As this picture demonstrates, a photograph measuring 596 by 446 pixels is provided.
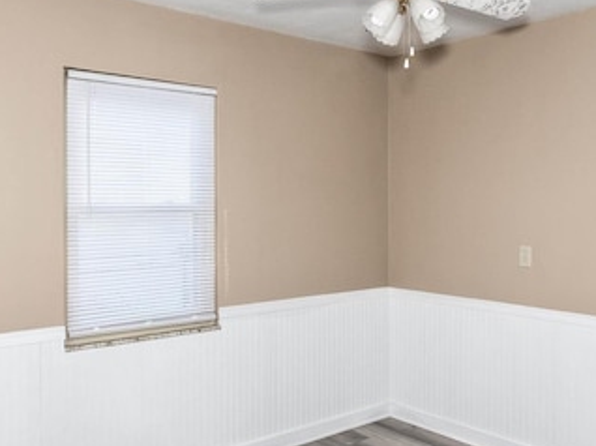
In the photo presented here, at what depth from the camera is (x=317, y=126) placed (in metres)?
4.34

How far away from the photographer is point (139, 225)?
143 inches

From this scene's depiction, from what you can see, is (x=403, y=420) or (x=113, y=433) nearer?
(x=113, y=433)

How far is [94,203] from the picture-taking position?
348 cm

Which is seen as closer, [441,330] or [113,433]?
[113,433]

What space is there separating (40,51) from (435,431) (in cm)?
321

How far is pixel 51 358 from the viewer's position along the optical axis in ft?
10.8

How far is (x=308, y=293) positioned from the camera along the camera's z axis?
14.0 ft

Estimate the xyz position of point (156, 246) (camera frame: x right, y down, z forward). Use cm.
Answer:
(-75, 14, 369)

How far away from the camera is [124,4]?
140 inches

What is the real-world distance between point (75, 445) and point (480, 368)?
2.36 m

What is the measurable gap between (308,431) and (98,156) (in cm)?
212

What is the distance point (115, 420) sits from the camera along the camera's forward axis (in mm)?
3485

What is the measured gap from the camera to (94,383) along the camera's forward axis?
3.43 m

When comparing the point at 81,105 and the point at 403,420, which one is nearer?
the point at 81,105

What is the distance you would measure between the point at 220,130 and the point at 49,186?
1.01 m

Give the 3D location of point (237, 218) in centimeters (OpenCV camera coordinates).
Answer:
(-35, -2, 398)

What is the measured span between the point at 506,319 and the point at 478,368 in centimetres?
39

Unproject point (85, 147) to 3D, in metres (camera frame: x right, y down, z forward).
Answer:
(-1.04, -0.36, 3.47)

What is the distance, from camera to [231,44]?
3.95 metres

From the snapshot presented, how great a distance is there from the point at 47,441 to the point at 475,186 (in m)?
2.80
